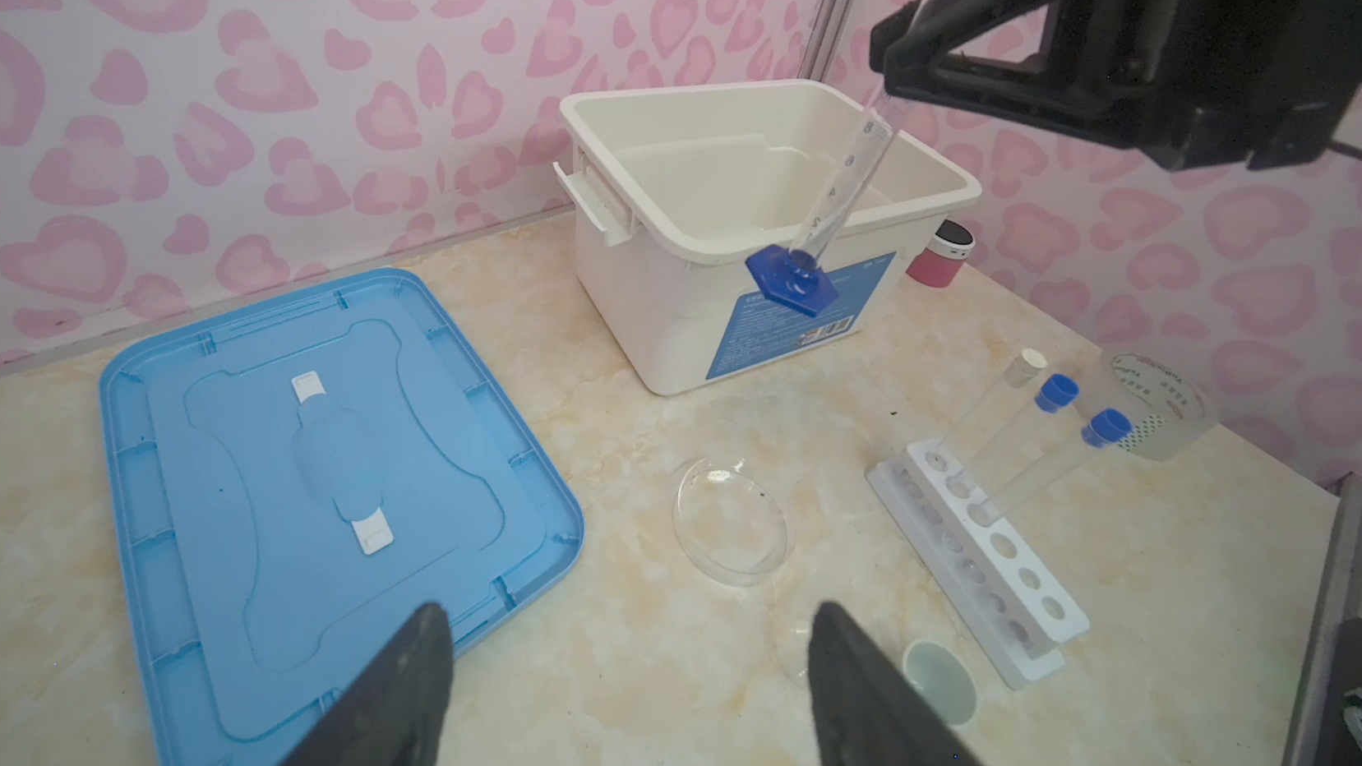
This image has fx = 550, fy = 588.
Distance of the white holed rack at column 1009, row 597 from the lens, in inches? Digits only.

14.1

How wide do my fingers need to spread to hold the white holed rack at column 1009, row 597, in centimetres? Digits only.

6.2

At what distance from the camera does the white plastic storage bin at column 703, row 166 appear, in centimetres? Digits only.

60.0

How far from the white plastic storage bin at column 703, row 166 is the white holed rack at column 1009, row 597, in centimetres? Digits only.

43.6

